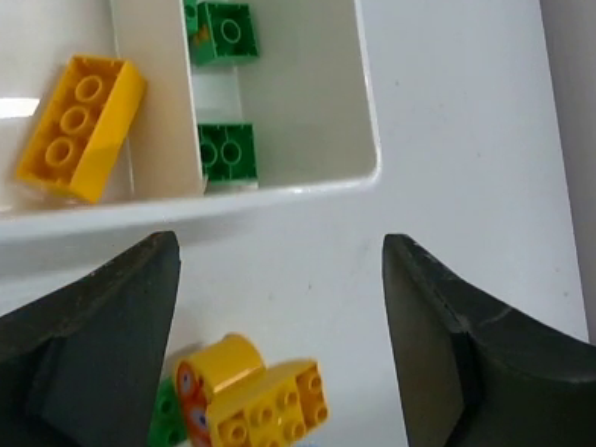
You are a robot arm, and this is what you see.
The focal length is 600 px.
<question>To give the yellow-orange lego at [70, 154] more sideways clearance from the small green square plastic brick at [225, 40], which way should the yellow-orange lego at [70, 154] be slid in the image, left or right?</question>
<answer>Left</answer>
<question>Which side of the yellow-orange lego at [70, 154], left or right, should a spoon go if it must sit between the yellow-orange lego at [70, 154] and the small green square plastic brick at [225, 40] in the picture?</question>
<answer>Right</answer>
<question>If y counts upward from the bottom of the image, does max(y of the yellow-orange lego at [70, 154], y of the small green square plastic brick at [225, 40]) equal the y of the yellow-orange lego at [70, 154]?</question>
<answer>No</answer>
